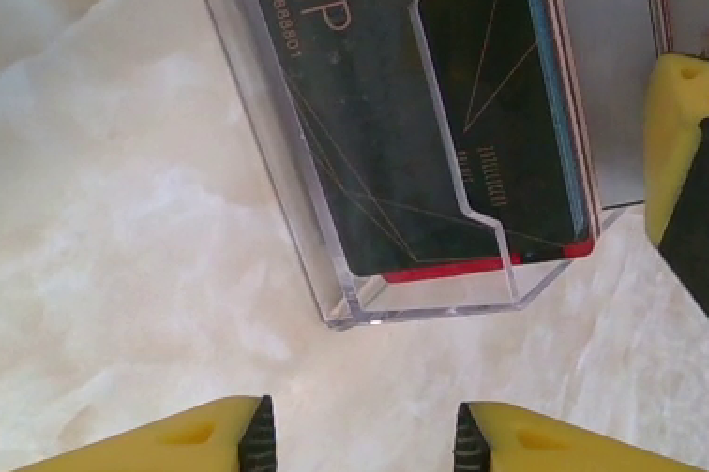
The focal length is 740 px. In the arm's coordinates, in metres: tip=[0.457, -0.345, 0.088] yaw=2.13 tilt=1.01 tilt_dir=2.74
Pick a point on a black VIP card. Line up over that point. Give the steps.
Black VIP card: at (374, 68)
Going straight down, the gripper lands at: (74, 362)
Error right in the picture ≈ 0.046 m
Error up in the picture ≈ 0.057 m
Picture right, in the arm's axes = (cos(yaw), sin(yaw)) = (cos(2.13), sin(2.13)) = (-0.531, 0.848)
Picture up, in the arm's axes = (-sin(yaw), cos(yaw)) = (-0.848, -0.531)
Move = error right × picture right + error up × picture up = 0.046 × (-0.531, 0.848) + 0.057 × (-0.848, -0.531) = (-0.073, 0.009) m
Target = tip + move = (0.457, -0.345) + (-0.073, 0.009) = (0.384, -0.336) m
Distance to move = √((-0.073)² + 0.009²) = 0.074 m
Lined up to begin with (within 0.02 m)? 0.074 ≥ 0.02, so no
